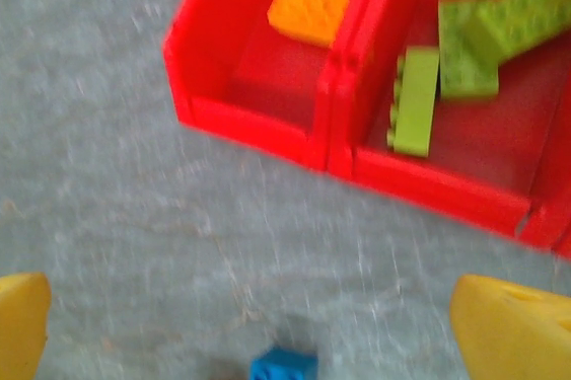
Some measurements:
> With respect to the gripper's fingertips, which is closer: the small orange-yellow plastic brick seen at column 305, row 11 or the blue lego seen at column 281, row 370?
The blue lego
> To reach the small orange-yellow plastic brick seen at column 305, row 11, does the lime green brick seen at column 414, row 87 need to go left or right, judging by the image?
Left
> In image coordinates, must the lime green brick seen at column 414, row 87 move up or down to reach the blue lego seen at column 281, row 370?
Down
